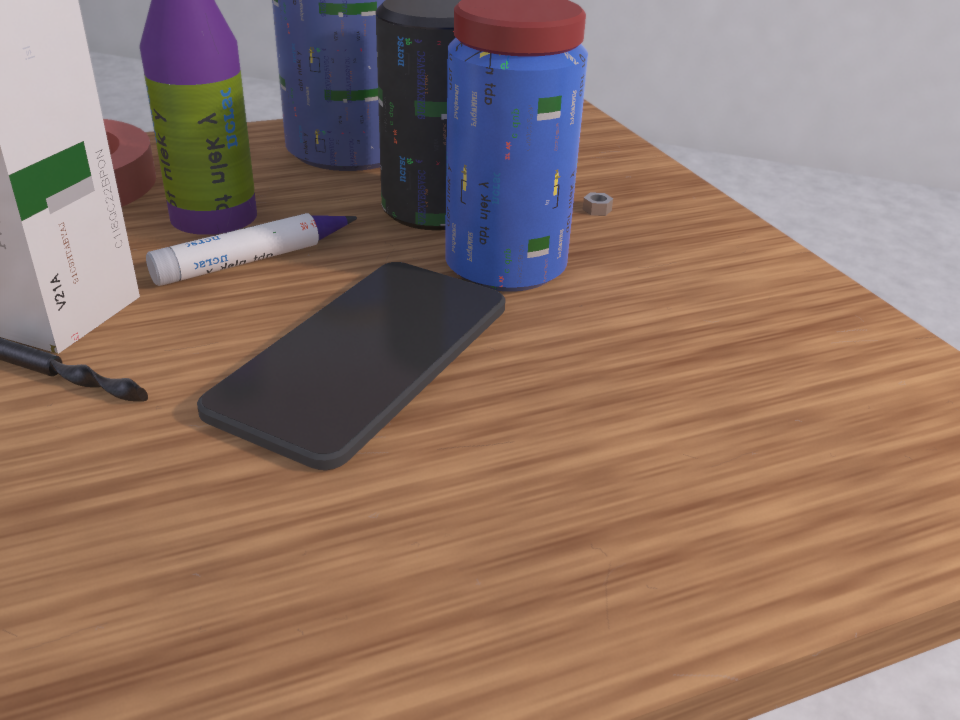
Compare the surface at (x=542, y=474) with the jar at pixel (x=513, y=139): which one is closer to the camera? Return JSON.
=> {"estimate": "surface at (x=542, y=474)"}
What distance separates the nut at pixel (x=597, y=204) from the camera? In centimetres, please. Return JSON.
=> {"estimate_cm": 55.6}
Does the phone at pixel (x=351, y=365) or the surface at (x=198, y=68) sit farther from the camera? Return JSON.
=> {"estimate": "surface at (x=198, y=68)"}
Give the depth of the surface at (x=493, y=534) relative to the camera. In centimetres, please. Return JSON.
=> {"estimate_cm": 33.0}
Where along the depth axis is the marker at pixel (x=240, y=247), counting from the camera? In centimetres, please. Return JSON.
=> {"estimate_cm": 48.1}
Length of the straight line joining the marker at pixel (x=240, y=247) and the nut at pixel (x=597, y=204)? In centimetres, please. Return JSON.
=> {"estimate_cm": 21.8}
Estimate, in the real 3D scene, the distance from the jar at pixel (x=513, y=139) to the surface at (x=453, y=530). In centimetres, please. Return JSON.
=> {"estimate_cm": 19.3}
